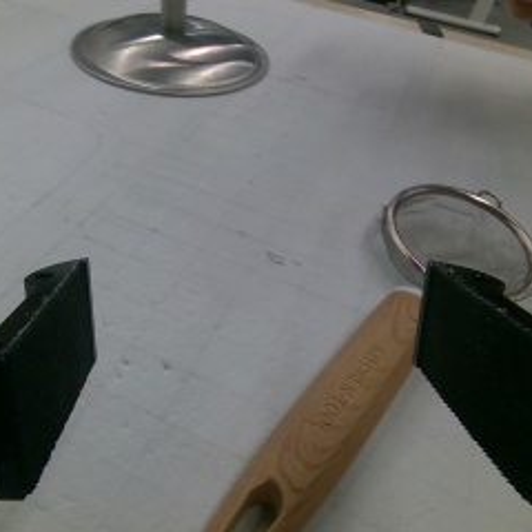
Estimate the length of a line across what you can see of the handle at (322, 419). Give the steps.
Real span ≈ 2.2 cm
Edge pixels: (296, 401), (359, 446)
Span in the image = sqrt((359 - 296)^2 + (446 - 401)^2) = 77 px
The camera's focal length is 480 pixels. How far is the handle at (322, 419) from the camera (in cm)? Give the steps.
Depth = focal length * real span / span in the image = 480 * 2.2 / 77 = 13.7 cm
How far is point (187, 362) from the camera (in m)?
0.172
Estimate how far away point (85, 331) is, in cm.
9.8
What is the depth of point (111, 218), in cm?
22.4
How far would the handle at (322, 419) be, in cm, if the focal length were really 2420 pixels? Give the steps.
Depth = focal length * real span / span in the image = 2420 * 2.2 / 77 = 69.1 cm
